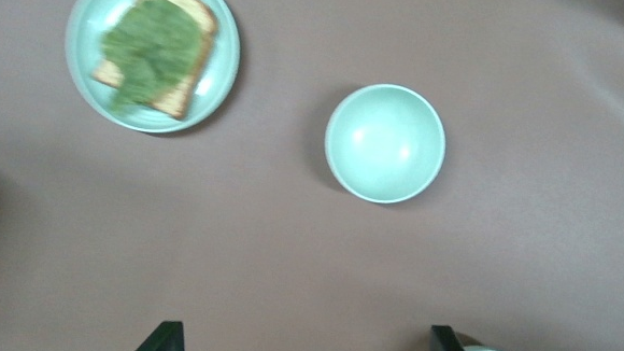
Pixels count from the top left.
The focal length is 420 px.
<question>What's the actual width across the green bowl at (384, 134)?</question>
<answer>About 0.136 meters.</answer>
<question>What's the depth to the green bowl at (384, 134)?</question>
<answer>It's roughly 0.523 meters from the lens.</answer>
